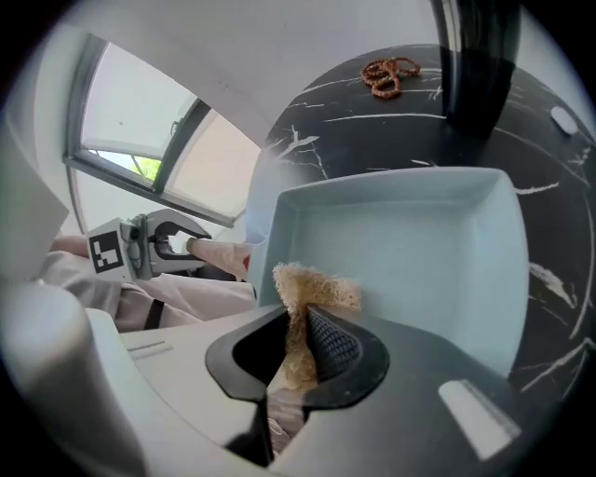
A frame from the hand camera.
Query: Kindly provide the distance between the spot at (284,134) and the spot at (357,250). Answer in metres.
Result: Approx. 0.262 m
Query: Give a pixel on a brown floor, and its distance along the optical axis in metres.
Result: Not in view
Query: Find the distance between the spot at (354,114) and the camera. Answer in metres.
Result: Approx. 0.164 m
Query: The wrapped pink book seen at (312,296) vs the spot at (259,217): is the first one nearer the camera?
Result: No wrapped pink book visible
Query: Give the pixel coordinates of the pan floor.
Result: (419,252)
